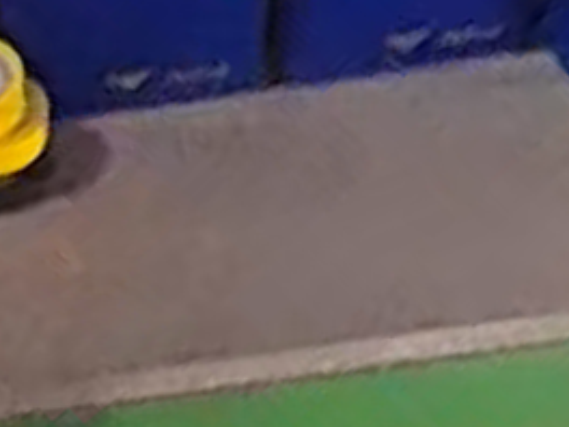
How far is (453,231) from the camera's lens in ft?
2.430

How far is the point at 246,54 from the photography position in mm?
784

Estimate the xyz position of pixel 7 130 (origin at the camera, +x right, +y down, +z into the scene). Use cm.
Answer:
(-11.6, -3.5, 70.6)

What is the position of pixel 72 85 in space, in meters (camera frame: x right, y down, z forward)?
(-0.095, -0.058, 0.760)

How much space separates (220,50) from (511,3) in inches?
5.65

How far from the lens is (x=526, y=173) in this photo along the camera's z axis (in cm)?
76.4

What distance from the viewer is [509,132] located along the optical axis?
30.86 inches

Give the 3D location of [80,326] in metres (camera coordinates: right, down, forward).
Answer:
(-0.081, 0.045, 0.669)

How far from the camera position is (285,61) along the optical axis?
794 mm

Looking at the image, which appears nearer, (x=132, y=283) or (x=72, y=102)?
(x=132, y=283)

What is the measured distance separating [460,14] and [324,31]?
0.069 metres

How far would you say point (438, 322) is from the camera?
703 mm

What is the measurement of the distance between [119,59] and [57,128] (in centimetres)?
4.4

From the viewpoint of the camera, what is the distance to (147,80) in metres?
0.773

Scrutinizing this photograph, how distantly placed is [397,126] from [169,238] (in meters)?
0.129

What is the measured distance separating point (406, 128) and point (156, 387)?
7.66 inches

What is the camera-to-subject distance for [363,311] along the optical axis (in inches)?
27.59

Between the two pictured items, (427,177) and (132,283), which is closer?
(132,283)

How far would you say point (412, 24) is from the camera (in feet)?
2.653

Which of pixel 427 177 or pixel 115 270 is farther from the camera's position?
pixel 427 177

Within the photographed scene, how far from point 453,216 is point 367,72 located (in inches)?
3.79
